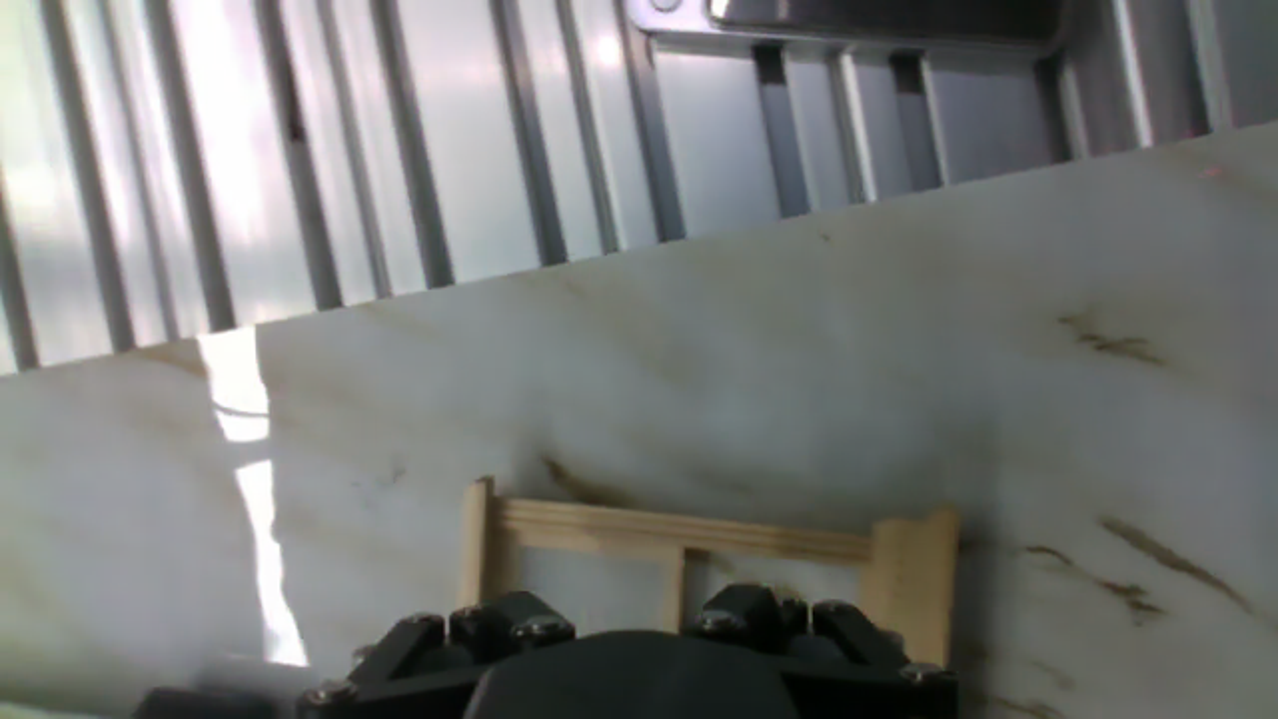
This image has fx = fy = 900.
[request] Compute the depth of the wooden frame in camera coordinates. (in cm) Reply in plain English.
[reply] Around 26.1cm.
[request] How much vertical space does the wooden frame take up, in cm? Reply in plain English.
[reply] I'd say 2.5cm.
